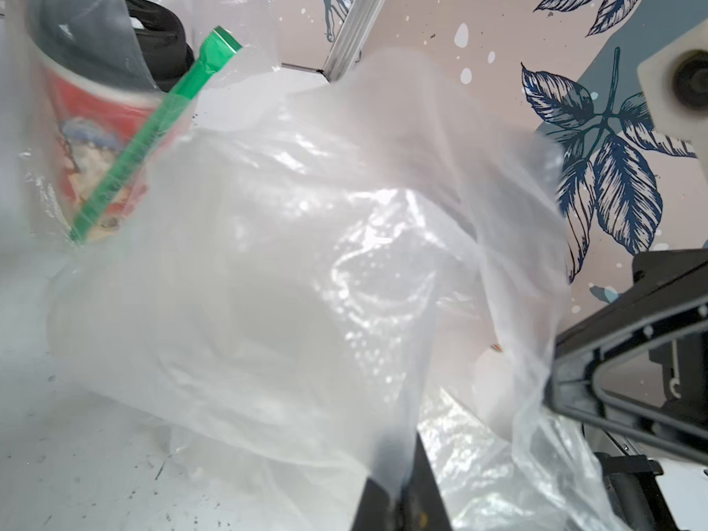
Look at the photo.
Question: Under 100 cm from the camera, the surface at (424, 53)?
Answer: Yes.

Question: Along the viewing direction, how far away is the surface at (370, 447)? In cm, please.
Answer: 8.7

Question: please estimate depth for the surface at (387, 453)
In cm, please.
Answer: 8.6

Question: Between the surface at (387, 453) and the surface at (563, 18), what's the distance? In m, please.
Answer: 0.598

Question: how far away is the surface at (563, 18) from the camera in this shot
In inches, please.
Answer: 18.1

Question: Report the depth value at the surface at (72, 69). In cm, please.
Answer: 22.3

